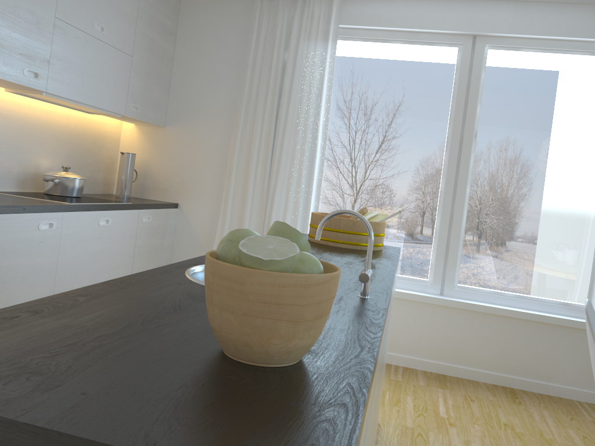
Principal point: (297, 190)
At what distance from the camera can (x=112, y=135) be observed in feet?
13.7

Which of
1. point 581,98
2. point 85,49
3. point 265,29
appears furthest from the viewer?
point 265,29

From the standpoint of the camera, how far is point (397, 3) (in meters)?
3.81

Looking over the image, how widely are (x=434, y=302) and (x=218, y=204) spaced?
5.90 ft

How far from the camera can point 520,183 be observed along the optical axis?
369 cm

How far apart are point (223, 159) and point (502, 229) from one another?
85.4 inches

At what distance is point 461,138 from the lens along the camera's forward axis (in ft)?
12.5

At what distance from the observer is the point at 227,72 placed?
4.09m

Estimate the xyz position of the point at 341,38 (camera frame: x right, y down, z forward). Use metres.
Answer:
(0.34, -1.18, 3.98)

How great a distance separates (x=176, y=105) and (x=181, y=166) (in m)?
0.50

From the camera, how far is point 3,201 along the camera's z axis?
2543mm

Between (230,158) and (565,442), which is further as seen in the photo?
(230,158)

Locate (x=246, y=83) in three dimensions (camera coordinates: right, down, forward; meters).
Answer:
(-0.40, -0.83, 3.98)

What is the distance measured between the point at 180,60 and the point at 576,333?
3.57 metres

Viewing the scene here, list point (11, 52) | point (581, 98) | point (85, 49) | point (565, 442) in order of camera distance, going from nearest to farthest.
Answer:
point (11, 52) → point (565, 442) → point (85, 49) → point (581, 98)

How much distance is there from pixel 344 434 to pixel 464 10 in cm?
370

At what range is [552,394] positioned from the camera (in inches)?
139

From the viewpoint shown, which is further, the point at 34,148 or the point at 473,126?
the point at 473,126

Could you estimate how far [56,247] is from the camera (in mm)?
2772

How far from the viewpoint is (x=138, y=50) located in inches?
145

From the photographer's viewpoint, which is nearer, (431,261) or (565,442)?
(565,442)

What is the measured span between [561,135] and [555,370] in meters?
1.64

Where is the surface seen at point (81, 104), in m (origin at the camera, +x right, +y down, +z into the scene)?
(-1.33, -0.53, 3.18)
